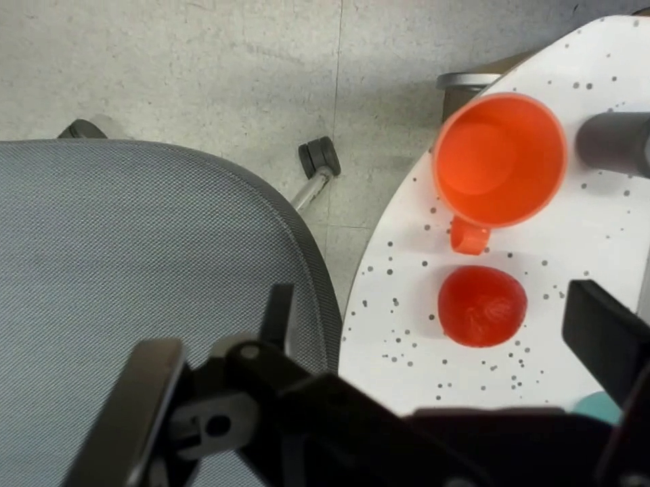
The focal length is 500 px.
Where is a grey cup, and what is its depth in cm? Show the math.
Position in the image: (640, 143)
Edge pixels: (638, 112), (638, 176)
Apparent size = 176 - 112 = 64 px
True size ~ 2.8 cm
Depth = focal length * true size / apparent size = 500 * 2.8 / 64 = 21.9 cm
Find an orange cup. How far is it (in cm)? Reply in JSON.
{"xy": [497, 159], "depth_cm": 25.3}
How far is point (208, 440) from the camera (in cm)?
11.3
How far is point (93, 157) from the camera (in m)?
0.36
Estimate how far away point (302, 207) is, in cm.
69.1
